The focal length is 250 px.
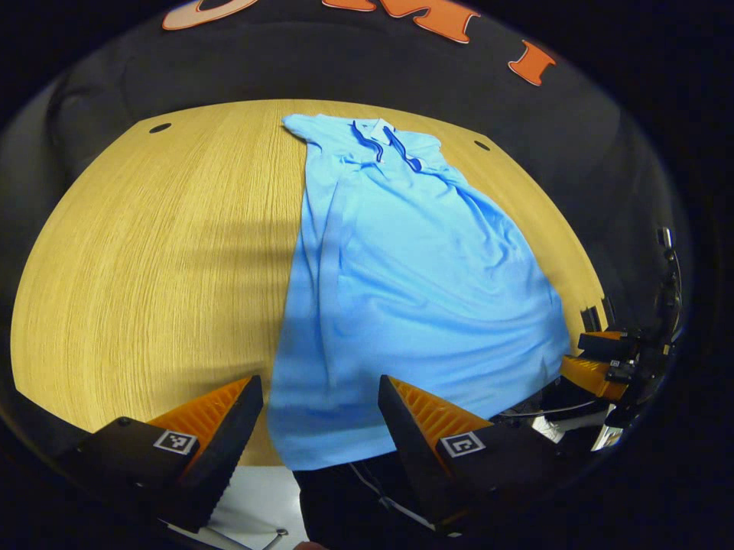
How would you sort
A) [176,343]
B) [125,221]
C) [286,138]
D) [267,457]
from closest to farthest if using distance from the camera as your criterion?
[267,457] → [176,343] → [125,221] → [286,138]

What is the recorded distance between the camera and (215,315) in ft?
0.573

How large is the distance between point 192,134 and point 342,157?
0.308 metres

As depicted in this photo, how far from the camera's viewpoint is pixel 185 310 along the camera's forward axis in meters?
0.167

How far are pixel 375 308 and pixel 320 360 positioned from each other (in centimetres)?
6.7

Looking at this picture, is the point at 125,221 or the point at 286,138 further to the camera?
the point at 286,138

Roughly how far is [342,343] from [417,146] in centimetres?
41.8

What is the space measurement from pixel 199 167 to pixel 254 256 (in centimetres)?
20.4

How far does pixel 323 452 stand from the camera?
0.455 feet

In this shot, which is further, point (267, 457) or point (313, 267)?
point (313, 267)

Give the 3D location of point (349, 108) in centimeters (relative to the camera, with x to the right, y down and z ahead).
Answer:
(-1.8, -48.4, 49.2)

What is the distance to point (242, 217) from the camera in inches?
9.13

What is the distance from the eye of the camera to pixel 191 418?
7.1 cm

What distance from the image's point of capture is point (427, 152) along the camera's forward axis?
0.391 metres

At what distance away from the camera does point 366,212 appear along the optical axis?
0.894 feet

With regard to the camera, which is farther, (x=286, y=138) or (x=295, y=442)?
(x=286, y=138)

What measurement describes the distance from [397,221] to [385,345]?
0.163 metres

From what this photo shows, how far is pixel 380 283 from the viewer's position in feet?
0.734

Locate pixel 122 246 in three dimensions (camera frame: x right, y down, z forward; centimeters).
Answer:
(-26.8, -4.0, 16.8)

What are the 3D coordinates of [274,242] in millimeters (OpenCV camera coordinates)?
(-91, -37, 226)

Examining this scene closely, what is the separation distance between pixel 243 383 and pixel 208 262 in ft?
0.458

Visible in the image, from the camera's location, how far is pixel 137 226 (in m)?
0.185

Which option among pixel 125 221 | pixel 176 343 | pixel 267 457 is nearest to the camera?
pixel 267 457
